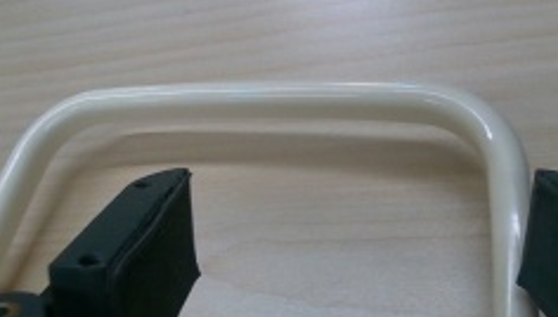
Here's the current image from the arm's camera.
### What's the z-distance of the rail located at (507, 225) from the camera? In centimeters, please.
That's 9.9 cm.

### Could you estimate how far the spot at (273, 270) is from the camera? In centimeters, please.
Somewhere near 15.1 cm.

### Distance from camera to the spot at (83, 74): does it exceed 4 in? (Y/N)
Y

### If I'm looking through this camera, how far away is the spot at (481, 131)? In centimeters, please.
13.2 cm from the camera.

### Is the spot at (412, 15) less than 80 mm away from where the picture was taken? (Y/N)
N

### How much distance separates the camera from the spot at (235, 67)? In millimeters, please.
Depth: 200 mm.

